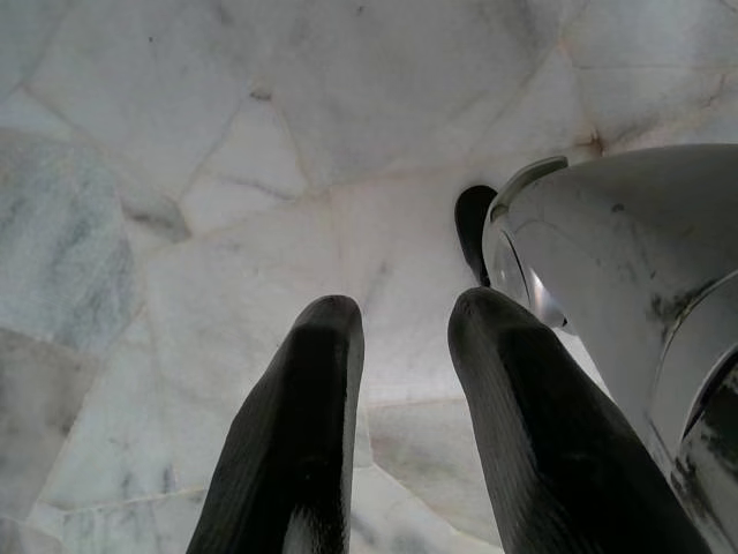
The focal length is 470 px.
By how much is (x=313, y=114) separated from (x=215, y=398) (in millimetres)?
453

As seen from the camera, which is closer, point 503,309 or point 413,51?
point 503,309

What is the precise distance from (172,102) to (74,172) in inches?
7.87

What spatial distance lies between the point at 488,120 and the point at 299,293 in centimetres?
35.5

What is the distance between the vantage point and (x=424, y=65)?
62.2 centimetres

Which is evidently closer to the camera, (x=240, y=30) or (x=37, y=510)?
(x=240, y=30)

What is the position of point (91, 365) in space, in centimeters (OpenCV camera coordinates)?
(-45.9, 14.5, 75.7)

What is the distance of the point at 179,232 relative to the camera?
70.5 cm

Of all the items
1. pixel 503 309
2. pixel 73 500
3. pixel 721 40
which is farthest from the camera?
pixel 73 500

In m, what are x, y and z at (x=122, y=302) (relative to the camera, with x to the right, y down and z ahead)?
(-0.396, 0.042, 0.735)

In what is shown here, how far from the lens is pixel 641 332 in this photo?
4.78 inches

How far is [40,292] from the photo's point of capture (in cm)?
75.6

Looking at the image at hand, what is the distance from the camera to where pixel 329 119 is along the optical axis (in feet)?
2.124

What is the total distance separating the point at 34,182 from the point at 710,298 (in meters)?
0.895

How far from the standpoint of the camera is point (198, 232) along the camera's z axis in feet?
2.294

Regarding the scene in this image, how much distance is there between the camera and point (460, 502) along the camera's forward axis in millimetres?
682

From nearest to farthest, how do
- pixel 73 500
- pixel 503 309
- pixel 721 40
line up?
pixel 503 309 → pixel 721 40 → pixel 73 500

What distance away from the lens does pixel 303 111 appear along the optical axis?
65.1 centimetres

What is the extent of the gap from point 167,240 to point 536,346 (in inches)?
28.54

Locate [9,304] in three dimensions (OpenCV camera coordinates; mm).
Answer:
(-602, 46, 768)

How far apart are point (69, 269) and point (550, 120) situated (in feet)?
2.477

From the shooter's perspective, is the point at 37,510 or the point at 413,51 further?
the point at 37,510

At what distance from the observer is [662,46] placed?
0.588m
